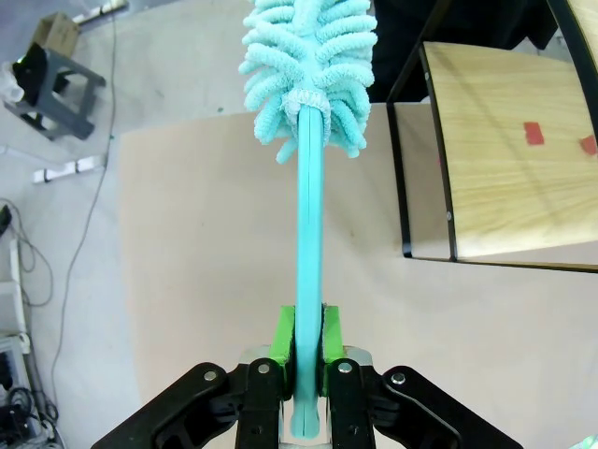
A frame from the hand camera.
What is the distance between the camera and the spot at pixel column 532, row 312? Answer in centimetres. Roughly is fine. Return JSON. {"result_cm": 41}
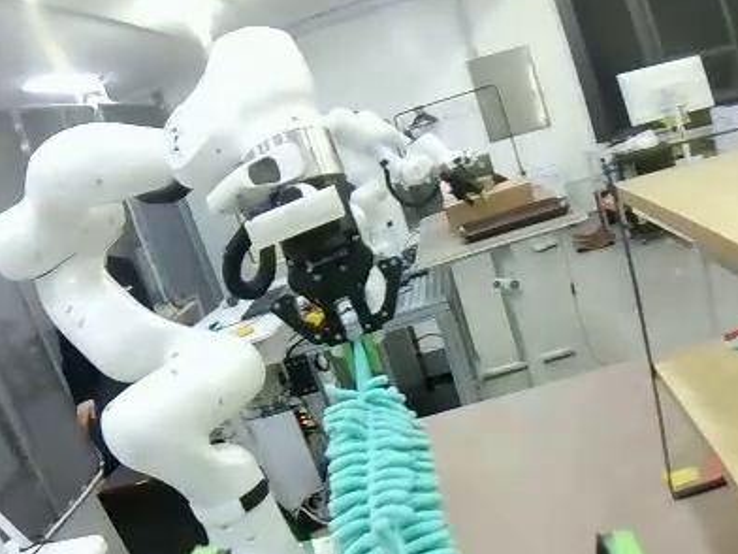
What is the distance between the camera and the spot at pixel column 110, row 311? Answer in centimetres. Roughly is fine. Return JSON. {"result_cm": 86}
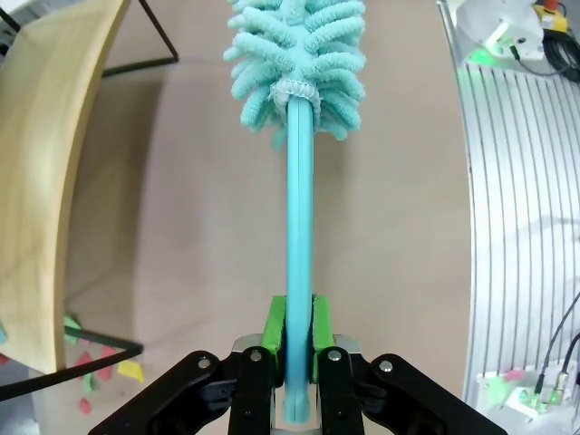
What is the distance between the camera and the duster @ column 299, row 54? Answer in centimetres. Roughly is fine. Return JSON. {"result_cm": 11}
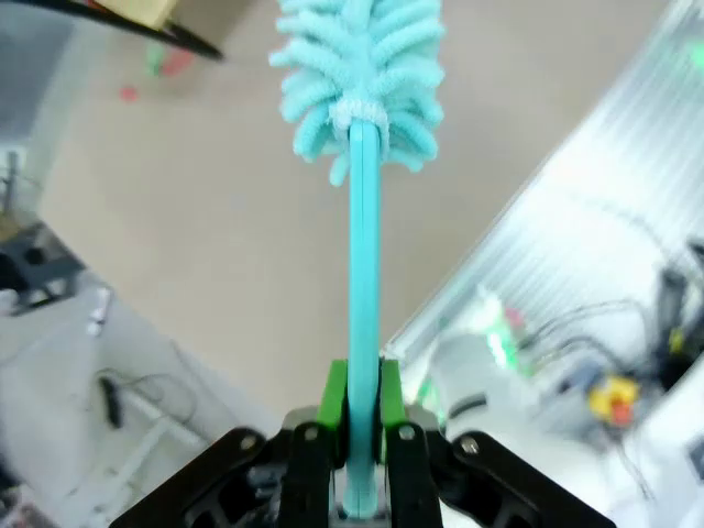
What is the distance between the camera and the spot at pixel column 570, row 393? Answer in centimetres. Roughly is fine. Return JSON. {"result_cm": 67}
